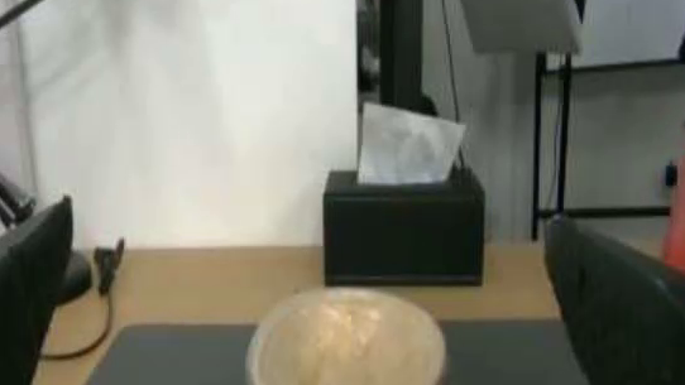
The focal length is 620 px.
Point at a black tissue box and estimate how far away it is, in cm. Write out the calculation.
Position in the image: (388, 234)
Opposite edges: (324, 225), (484, 225)
Apparent size = 484 - 324 = 160 px
Physical size ≈ 19.4 cm
Depth = focal length × physical size / apparent size = 620 × 19.4 / 160 = 75.2 cm
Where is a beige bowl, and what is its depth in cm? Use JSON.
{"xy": [346, 364], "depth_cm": 53.9}
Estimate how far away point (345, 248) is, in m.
0.780
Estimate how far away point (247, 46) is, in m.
0.917
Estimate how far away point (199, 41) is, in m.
0.928
